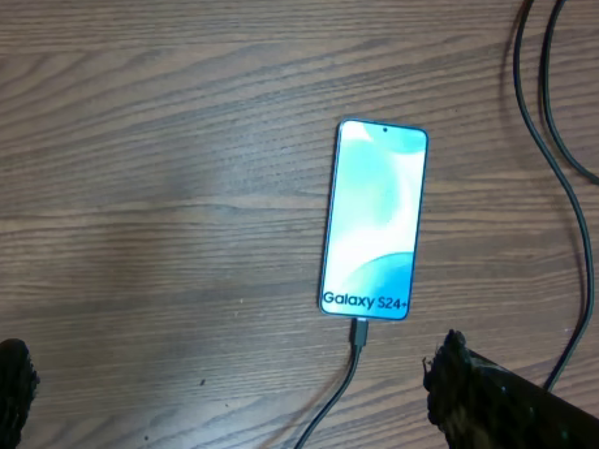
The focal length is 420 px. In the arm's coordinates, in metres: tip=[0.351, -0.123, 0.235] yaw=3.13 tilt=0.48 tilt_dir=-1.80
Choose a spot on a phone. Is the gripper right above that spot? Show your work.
Phone: pixel (382, 149)
Spot straight below the gripper: (203, 262)
Gap right in the image ≈ 0.141 m
Gap up in the image ≈ 0.092 m
Image right, in the arm's axes = (cos(yaw), sin(yaw)) = (cos(3.13), sin(3.13)) = (-1.000, 0.012)
Image up, in the arm's axes = (-sin(yaw), cos(yaw)) = (-0.012, -1.000)
Move = gap right * image right + gap up * image up = 0.141 * (-1.000, 0.012) + 0.092 * (-0.012, -1.000) = (-0.142, -0.090) m
Goal = tip + move = (0.351, -0.123) + (-0.142, -0.090) = (0.209, -0.213) m
Length of the move = sqrt((-0.142)^2 + (-0.090)^2) = 0.168 m
Lined up (within 0.02 m)? 0.168 >= 0.02, so no
